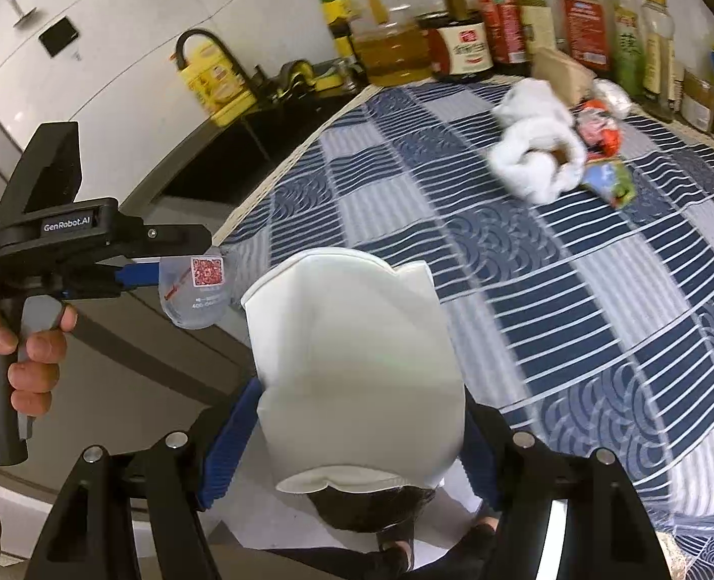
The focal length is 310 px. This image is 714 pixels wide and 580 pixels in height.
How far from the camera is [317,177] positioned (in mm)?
330

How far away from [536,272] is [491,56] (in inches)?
15.17

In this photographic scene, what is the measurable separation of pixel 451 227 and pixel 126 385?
96.9 cm

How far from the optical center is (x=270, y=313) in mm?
116

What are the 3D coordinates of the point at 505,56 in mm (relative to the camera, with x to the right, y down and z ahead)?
(224, -350, 324)

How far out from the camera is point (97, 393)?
635 mm

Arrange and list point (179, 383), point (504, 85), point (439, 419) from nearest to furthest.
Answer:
1. point (439, 419)
2. point (504, 85)
3. point (179, 383)

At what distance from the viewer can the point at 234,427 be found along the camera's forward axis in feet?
0.275

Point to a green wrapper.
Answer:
[608, 178]

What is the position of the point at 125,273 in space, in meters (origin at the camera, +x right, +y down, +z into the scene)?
(-0.177, -0.014, 0.190)

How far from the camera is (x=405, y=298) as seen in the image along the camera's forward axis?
10.6 centimetres

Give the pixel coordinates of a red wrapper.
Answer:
(598, 128)

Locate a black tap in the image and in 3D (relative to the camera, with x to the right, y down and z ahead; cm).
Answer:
(231, 57), at (-28.9, -55.3, 53.5)

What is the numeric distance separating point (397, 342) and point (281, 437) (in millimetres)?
47

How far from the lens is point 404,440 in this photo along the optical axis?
8.2 centimetres

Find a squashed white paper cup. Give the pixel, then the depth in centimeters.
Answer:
(356, 370), 9.1 centimeters

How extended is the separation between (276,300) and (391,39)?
473 millimetres

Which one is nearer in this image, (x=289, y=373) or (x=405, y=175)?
(x=289, y=373)

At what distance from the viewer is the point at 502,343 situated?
0.161 metres

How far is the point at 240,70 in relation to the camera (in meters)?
0.571

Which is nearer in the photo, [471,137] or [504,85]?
[471,137]

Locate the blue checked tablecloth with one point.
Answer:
[528, 279]
